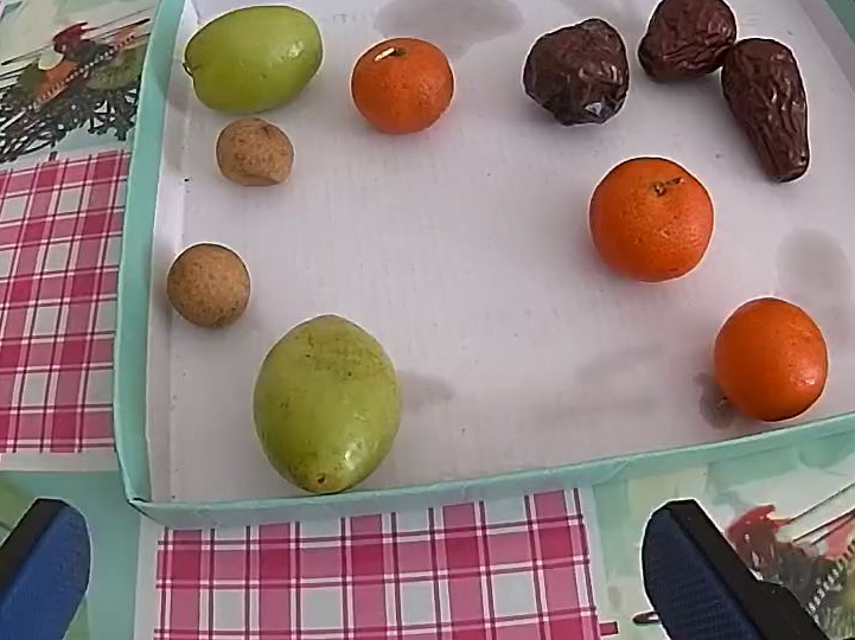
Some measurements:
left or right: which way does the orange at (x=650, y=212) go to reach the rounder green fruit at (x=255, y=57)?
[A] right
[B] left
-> B
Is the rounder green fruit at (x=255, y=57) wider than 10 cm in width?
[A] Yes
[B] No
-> B
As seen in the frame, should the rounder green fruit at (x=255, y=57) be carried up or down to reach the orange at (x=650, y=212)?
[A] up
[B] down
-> B
